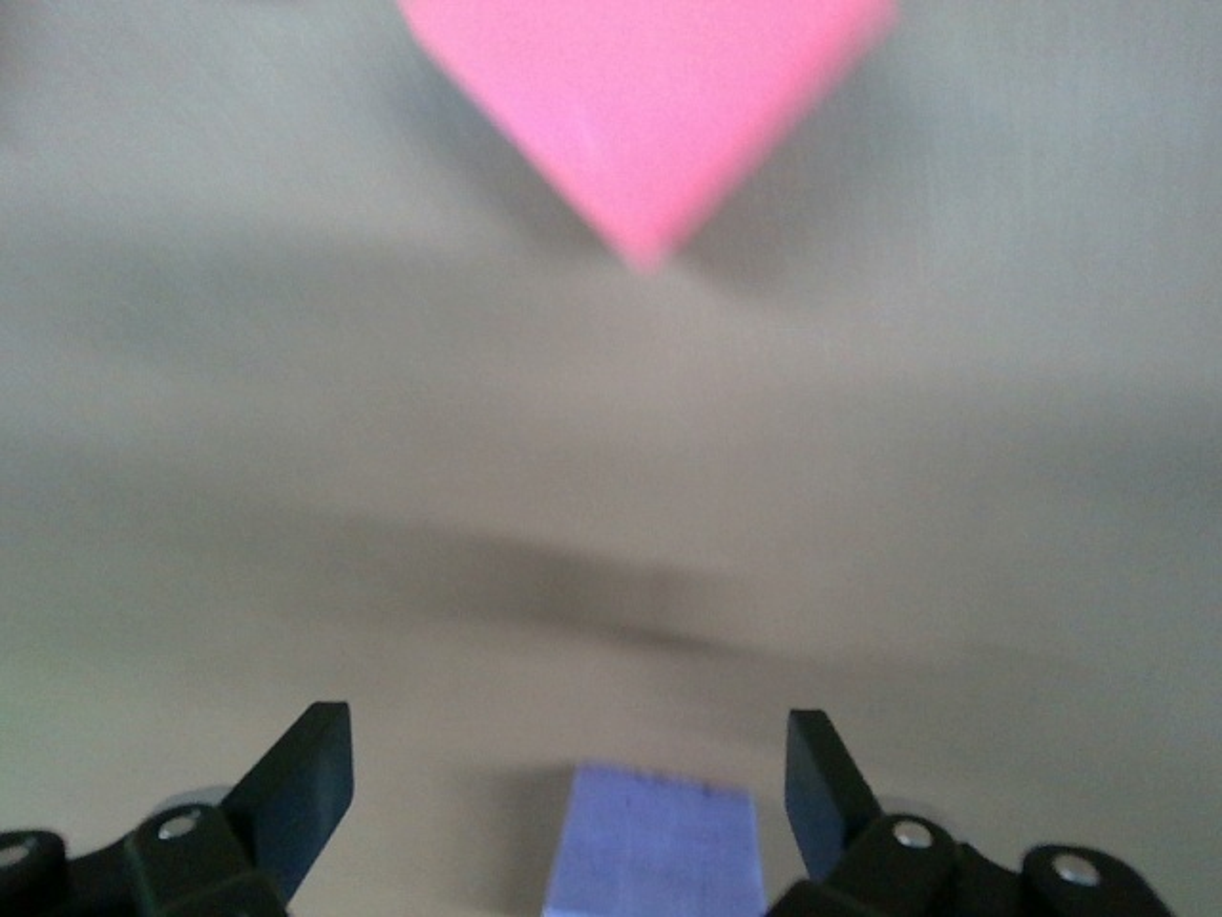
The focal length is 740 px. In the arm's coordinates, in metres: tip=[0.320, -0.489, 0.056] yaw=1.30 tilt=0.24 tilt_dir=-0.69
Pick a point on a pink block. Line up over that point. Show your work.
Pink block: pixel (642, 104)
Where the gripper would land: (603, 609)
Gap right in the image ≈ 0.017 m
Gap up in the image ≈ 0.130 m
Image right, in the arm's axes = (cos(yaw), sin(yaw)) = (cos(1.30), sin(1.30)) = (0.267, 0.964)
Image up, in the arm's axes = (-sin(yaw), cos(yaw)) = (-0.964, 0.267)
Move = gap right × image right + gap up × image up = 0.017 × (0.267, 0.964) + 0.130 × (-0.964, 0.267) = (-0.121, 0.051) m
New position = tip + move = (0.320, -0.489) + (-0.121, 0.051) = (0.199, -0.438) m
Distance to move = √((-0.121)² + 0.051²) = 0.131 m
Lined up before moving (within 0.02 m)? 0.131 ≥ 0.02, so no
